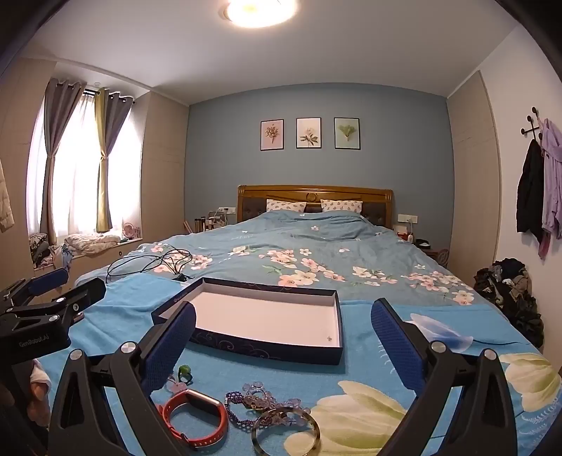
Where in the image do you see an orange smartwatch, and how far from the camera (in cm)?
[197,419], 15.2 cm

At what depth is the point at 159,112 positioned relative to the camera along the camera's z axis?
2.092 metres

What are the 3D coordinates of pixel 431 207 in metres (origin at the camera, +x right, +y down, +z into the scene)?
(1.756, -0.422, 2.065)

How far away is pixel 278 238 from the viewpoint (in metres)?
1.232

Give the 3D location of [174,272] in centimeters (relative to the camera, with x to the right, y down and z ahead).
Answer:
(-46.8, 12.6, 85.1)

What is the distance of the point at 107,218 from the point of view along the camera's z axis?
1892mm

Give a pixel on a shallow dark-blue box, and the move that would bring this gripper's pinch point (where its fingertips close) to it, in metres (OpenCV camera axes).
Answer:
(270, 353), offset (-0.016, 0.109, 0.130)

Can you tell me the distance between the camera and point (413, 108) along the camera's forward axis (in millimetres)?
1873

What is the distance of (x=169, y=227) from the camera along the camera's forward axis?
265.7cm

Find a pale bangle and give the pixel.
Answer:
[286,431]

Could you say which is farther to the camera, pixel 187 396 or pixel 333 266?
pixel 333 266

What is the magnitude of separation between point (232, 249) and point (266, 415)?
979 millimetres

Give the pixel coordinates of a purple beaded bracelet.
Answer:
[246,407]

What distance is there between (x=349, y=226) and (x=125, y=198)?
261.6 cm

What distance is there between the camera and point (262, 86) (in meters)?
2.267

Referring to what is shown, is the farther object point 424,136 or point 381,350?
point 424,136

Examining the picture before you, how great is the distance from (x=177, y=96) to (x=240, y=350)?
3259 millimetres

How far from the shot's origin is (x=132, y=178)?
208.9 centimetres

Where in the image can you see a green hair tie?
(184,371)

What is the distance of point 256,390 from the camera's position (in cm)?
18.9

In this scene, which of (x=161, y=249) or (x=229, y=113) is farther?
(x=229, y=113)

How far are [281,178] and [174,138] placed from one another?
1657 millimetres

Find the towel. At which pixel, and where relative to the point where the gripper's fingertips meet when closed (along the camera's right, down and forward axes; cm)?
(369, 361), offset (11.9, 12.8, 11.9)
